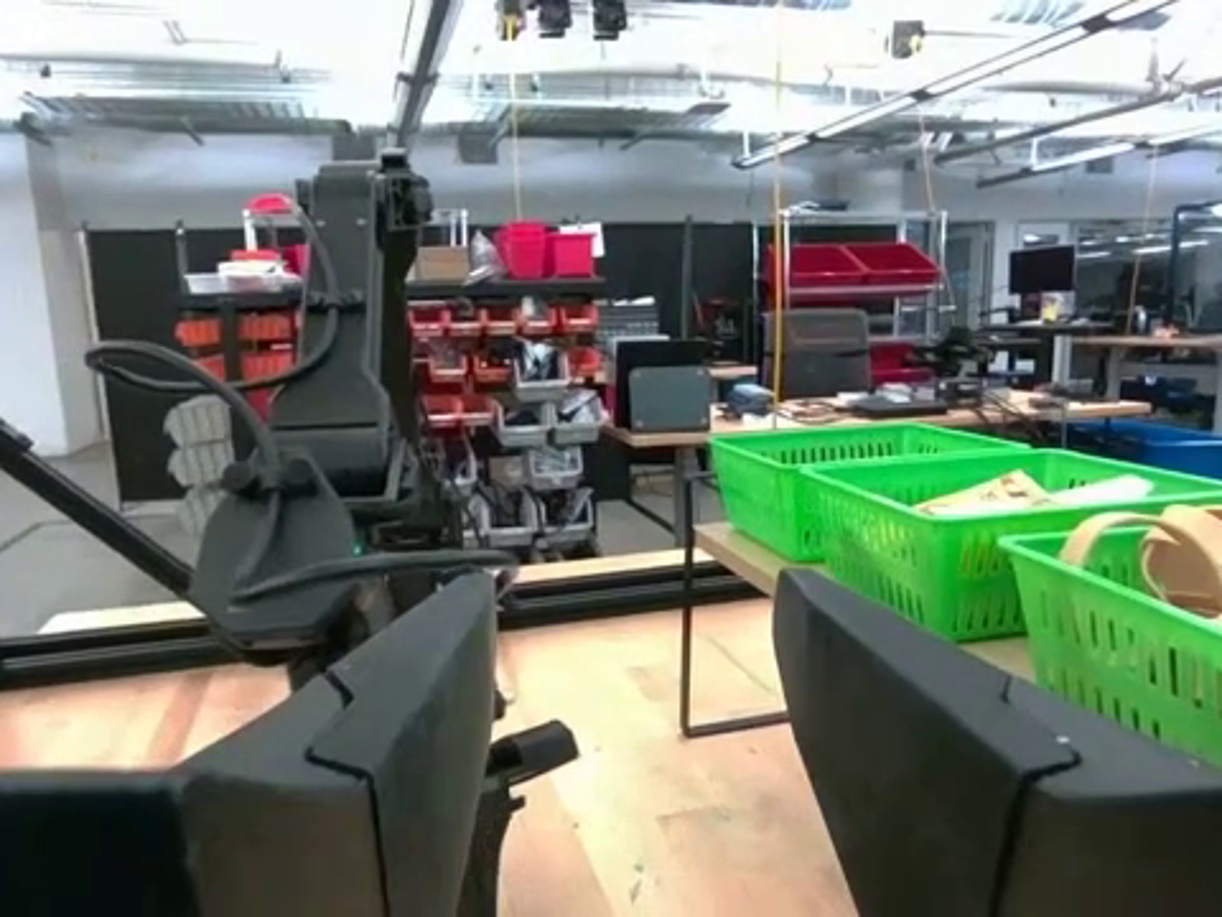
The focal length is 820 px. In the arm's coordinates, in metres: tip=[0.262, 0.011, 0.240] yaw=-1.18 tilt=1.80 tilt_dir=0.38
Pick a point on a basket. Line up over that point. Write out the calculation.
Basket: pixel (920, 561)
Spot straight below the gripper: below the image
Gap right in the image ≈ 0.132 m
Gap up in the image ≈ 0.218 m
Image right, in the arm's axes = (cos(yaw), sin(yaw)) = (cos(-1.18), sin(-1.18)) = (0.381, -0.925)
Image up, in the arm's axes = (-sin(yaw), cos(yaw)) = (0.925, 0.381)
Move = gap right × image right + gap up × image up = 0.132 × (0.381, -0.925) + 0.218 × (0.925, 0.381) = (0.252, -0.039) m
Goal = tip + move = (0.262, 0.011) + (0.252, -0.039) = (0.514, -0.028) m
Length of the move = √(0.252² + (-0.039)²) = 0.255 m
Already lined up (within 0.02 m)? 0.255 ≥ 0.02, so no
